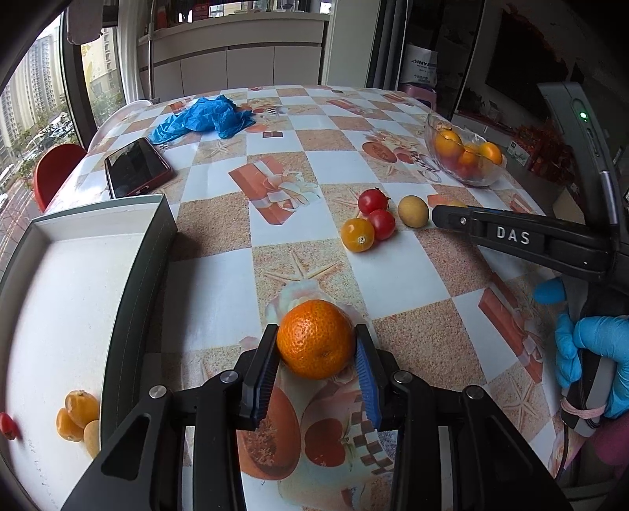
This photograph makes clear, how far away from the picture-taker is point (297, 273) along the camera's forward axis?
154 mm

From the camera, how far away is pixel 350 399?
0.112 m

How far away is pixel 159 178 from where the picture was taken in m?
0.198

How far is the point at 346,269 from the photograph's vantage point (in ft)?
0.524

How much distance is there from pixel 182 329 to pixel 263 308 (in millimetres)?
51

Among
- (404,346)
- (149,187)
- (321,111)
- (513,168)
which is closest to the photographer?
(404,346)

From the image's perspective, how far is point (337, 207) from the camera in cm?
19.5

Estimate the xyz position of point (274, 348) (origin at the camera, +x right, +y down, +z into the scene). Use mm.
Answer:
(-19, 35, 102)

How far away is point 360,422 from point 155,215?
0.551 ft

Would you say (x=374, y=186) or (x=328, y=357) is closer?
(x=328, y=357)

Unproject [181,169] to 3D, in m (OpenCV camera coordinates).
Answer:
(-0.148, -0.108, 0.218)

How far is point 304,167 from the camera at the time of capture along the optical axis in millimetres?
228

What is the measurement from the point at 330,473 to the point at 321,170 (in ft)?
0.796

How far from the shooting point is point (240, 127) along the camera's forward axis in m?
0.275

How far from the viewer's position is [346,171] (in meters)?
0.231

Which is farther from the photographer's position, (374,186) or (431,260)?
(374,186)

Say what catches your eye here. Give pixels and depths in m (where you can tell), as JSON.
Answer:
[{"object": "yellow tomato", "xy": [358, 235], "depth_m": 0.157}, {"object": "phone", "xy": [136, 167], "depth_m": 0.207}, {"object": "white-lined box", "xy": [59, 295]}, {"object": "red chair", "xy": [55, 169]}, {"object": "orange mandarin", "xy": [315, 338], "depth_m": 0.097}, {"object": "crumpled blue glove", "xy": [205, 118], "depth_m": 0.252}]

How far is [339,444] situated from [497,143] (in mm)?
3247
